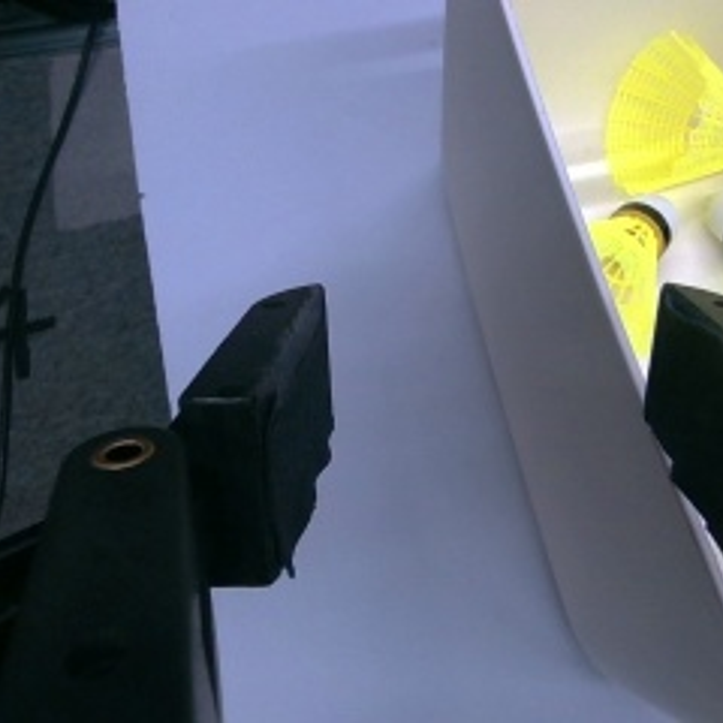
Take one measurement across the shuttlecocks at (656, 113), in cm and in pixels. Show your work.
Real size ~ 6.2 cm
Opposite edges: (619, 79), (721, 172)
Apparent size = sqrt((721 - 619)**2 + (172 - 79)**2) = 138 px
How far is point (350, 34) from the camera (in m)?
0.330
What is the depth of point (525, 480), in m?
0.252
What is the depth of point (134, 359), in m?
0.938
